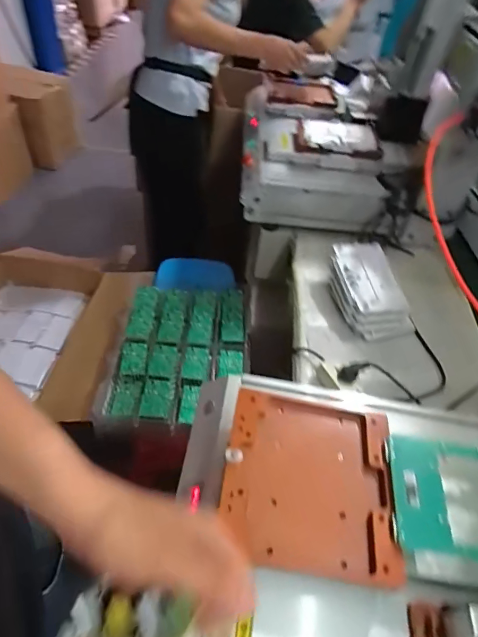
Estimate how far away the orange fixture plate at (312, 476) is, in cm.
49.7
